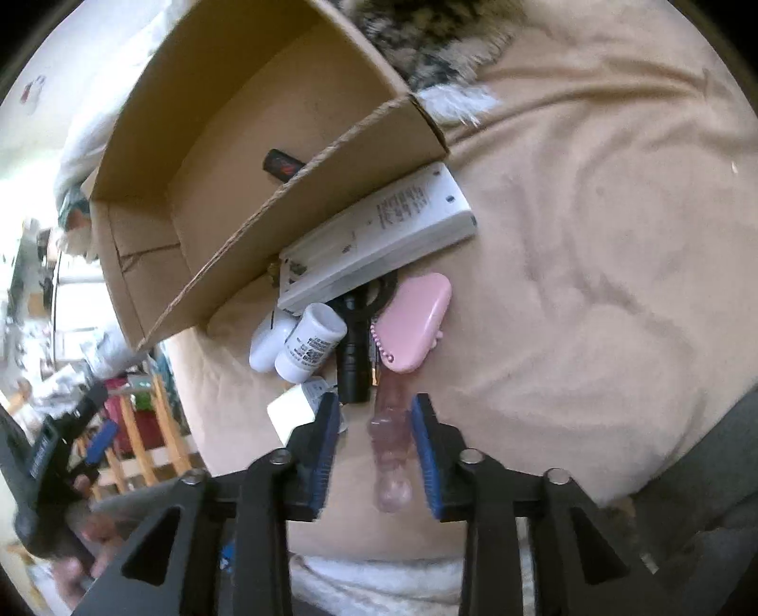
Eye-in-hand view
Going from the white remote @ (x=379, y=236) to the pink case @ (x=414, y=325) in camera left/right, up/down and forward/back terms: 1.7 cm to the right, 4.3 cm down and 0.3 cm forward.
Since the white charger @ (x=291, y=410) won't move, the pink case @ (x=414, y=325) must go to the left in the image to meet it.
Sliding the white remote @ (x=379, y=236) over to the white charger @ (x=291, y=410) would move it in the image in this vertical direction: down.
The vertical direction in the picture that takes the black cylinder @ (x=353, y=350) to the white remote @ (x=379, y=236) is up.
